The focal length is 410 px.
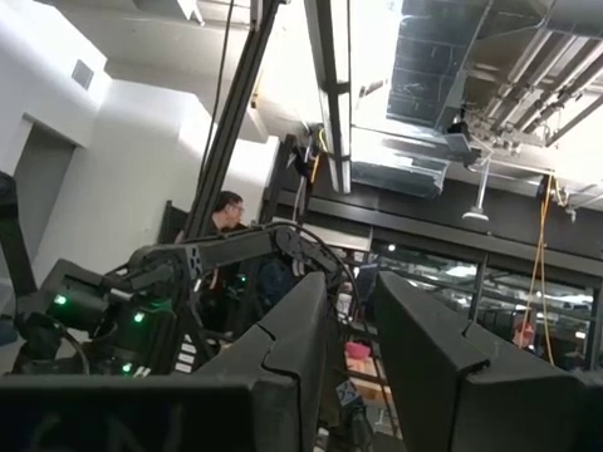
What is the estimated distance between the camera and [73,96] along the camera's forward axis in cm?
338.5

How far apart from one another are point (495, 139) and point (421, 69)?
3.183ft

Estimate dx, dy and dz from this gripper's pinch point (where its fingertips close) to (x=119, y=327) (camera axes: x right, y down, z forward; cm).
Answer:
(-23.0, 10.1, 38.3)

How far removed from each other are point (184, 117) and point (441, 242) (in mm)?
2713

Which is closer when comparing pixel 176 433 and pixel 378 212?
pixel 176 433

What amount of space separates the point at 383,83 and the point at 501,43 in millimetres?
797

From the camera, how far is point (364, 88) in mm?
2905

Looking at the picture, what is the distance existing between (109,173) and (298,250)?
3.344 m

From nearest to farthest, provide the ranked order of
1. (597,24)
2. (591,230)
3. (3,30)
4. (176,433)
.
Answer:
(176,433) → (597,24) → (3,30) → (591,230)

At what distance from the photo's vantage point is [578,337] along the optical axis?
3729mm

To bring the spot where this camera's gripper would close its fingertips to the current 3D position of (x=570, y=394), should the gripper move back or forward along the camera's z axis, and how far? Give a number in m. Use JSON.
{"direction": "back", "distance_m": 0.070}

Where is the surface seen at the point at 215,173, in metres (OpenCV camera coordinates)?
(-0.176, -0.108, 0.851)

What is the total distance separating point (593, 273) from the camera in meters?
3.791

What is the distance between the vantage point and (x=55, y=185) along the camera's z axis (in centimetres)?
352.7

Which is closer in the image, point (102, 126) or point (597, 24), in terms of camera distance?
point (597, 24)

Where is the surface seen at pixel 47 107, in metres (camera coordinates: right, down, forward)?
(-1.944, -0.910, 3.193)

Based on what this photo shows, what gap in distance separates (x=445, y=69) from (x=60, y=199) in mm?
3206

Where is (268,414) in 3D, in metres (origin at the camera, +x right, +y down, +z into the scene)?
(-0.003, 0.017, 0.036)

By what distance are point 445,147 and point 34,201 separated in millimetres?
3359

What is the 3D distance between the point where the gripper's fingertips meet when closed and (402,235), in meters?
4.158

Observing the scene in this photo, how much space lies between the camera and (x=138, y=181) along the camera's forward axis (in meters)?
3.483

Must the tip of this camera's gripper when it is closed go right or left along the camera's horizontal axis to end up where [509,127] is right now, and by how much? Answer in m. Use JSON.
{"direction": "right", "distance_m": 1.544}

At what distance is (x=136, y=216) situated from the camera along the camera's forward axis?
11.246 feet

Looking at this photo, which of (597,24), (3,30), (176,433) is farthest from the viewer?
(3,30)

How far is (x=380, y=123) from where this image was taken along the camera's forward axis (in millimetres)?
3243

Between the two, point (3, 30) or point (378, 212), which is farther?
point (378, 212)

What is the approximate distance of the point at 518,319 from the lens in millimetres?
3832
